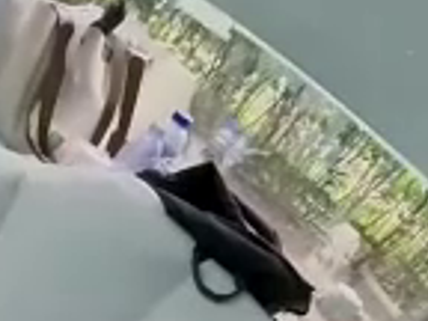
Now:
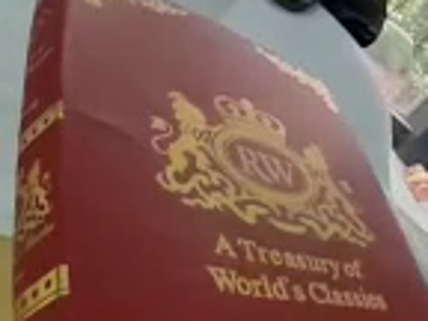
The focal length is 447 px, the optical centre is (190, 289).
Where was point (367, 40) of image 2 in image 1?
[294, 315]
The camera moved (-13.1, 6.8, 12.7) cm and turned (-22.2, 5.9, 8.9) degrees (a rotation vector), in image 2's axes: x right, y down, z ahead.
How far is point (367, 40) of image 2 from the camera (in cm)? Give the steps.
Same point in image 1: (294, 315)
Lens distortion: too large to triangulate
Estimated depth ≈ 44.4 cm
